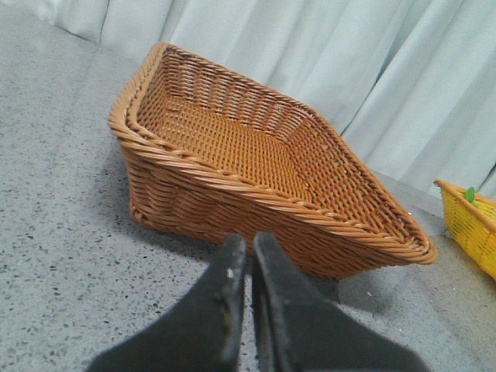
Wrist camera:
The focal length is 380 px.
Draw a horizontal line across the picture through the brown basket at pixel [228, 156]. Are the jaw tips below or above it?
The jaw tips appear below the brown basket at pixel [228, 156] in the picture.
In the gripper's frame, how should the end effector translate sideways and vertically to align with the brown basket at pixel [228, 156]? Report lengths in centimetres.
Move the gripper 1.7 centimetres left and 5.3 centimetres down.
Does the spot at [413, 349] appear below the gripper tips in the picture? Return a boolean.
True.
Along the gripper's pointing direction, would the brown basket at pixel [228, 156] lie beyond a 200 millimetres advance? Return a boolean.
True
